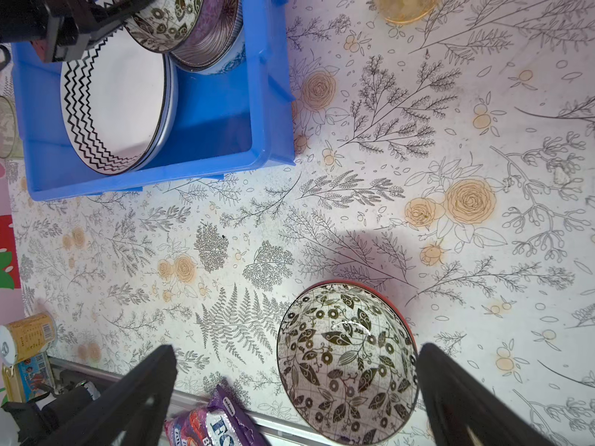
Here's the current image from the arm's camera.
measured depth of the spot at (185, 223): 361 mm
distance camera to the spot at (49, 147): 345 mm
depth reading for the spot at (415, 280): 250 mm
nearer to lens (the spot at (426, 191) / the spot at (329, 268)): the spot at (426, 191)
